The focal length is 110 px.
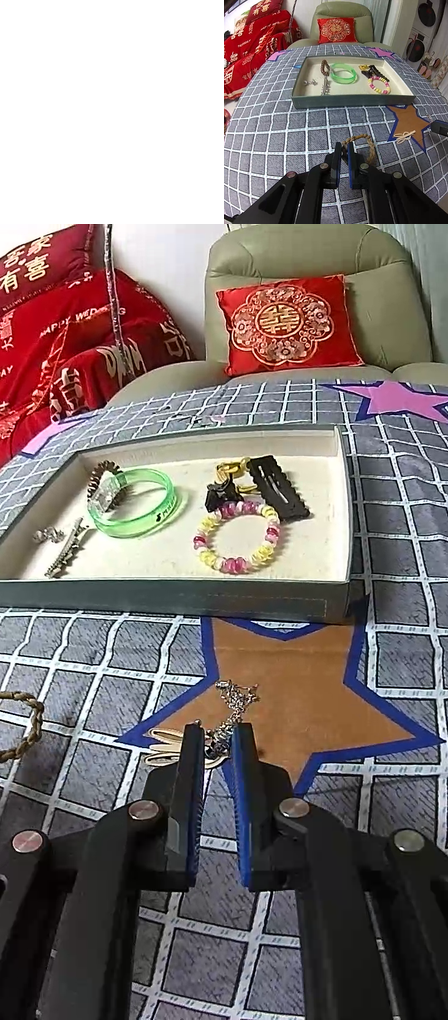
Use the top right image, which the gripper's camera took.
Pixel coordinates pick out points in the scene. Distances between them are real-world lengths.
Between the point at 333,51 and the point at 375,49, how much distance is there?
11.02 inches

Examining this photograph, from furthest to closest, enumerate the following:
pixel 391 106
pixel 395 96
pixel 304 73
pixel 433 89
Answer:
pixel 433 89
pixel 304 73
pixel 391 106
pixel 395 96

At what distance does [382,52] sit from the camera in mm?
509

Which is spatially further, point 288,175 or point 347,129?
point 347,129

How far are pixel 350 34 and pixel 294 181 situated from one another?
123.0cm

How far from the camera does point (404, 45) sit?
39.68 inches

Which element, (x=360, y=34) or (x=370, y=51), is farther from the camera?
(x=360, y=34)

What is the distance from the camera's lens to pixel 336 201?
4.36 inches

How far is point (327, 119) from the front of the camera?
0.20 metres

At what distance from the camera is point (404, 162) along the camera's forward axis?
0.14 meters

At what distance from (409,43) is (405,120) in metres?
1.69

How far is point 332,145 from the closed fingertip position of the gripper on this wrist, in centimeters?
4.6

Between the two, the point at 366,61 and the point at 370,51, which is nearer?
the point at 366,61

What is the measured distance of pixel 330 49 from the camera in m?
0.46

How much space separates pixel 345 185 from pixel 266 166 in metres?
0.13

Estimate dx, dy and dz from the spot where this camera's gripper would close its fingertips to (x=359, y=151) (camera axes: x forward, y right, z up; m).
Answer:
(0.033, 0.026, -0.023)

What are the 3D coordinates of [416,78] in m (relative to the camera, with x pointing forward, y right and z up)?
(0.350, 0.348, 0.155)

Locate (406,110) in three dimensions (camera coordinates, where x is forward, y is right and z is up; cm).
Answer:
(22.1, 17.3, 0.7)

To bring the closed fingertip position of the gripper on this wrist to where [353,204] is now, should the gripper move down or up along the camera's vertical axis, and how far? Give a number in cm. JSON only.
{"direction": "down", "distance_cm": 8.9}

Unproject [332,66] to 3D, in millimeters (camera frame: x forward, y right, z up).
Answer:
(277, -12, 125)

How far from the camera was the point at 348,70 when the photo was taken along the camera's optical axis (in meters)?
0.30

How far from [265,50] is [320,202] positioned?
116.8 centimetres

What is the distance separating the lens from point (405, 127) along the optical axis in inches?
7.50

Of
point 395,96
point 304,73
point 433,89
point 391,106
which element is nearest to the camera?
point 395,96

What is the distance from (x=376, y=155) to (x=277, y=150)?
0.562ft

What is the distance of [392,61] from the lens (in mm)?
429

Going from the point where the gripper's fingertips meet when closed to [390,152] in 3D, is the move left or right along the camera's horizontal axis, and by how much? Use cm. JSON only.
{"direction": "right", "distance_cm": 8.4}
